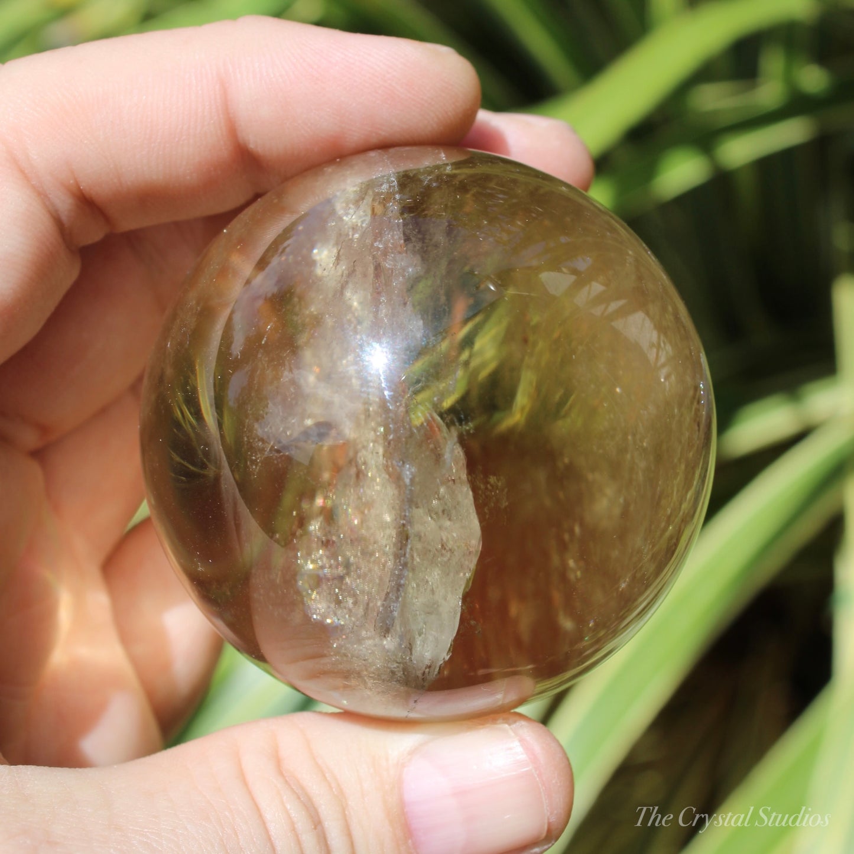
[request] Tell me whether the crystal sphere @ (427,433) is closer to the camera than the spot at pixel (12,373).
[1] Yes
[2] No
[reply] [1] Yes
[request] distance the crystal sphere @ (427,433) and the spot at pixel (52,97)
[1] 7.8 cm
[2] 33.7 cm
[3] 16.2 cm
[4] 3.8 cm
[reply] [1] 7.8 cm
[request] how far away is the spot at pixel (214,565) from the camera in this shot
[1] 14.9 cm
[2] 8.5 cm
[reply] [1] 14.9 cm
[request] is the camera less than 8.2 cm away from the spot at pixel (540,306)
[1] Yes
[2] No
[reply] [2] No
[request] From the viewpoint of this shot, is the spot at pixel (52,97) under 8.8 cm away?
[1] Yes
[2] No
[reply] [2] No
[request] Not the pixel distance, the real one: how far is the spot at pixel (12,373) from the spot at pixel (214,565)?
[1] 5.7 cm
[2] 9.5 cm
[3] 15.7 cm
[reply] [1] 5.7 cm
